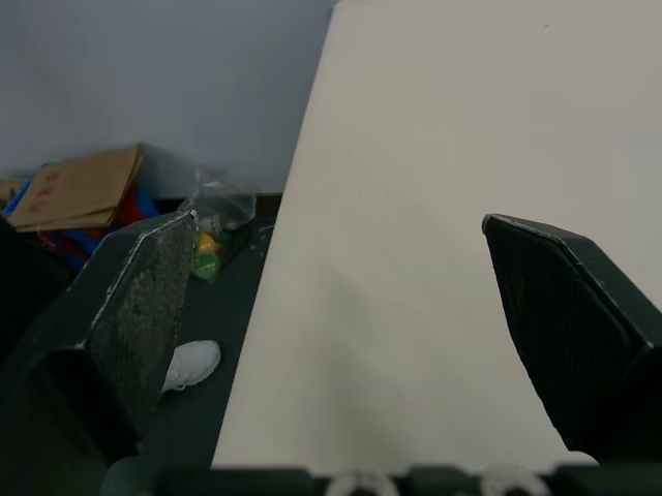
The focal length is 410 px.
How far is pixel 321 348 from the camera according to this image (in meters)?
0.169

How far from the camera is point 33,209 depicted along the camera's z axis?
0.961 metres

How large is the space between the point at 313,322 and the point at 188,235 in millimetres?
96

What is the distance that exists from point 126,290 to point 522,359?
0.249 ft

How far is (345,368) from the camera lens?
159mm

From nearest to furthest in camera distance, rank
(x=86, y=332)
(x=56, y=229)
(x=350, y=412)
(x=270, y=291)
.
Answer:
(x=86, y=332), (x=350, y=412), (x=270, y=291), (x=56, y=229)

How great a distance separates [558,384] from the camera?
0.234 ft

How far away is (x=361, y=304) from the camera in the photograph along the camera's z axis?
0.178 m

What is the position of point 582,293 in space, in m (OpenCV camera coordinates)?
(0.041, 0.008, 0.065)

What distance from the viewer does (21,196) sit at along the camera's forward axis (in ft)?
3.335

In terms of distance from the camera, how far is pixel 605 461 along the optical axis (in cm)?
6.3

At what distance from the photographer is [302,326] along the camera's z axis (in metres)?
0.180

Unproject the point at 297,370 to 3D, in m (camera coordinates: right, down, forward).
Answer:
(-0.014, 0.051, 0.166)

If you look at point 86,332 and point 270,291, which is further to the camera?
point 270,291

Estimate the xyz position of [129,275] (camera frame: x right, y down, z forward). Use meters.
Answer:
(-0.032, 0.005, 0.065)

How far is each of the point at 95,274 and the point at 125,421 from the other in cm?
2.3

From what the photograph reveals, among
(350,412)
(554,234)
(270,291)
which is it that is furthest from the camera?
(270,291)

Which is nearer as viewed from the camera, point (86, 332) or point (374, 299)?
point (86, 332)

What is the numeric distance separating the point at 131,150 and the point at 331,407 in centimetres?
103.7

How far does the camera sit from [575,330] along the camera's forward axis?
66 millimetres

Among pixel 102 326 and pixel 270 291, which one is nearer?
pixel 102 326
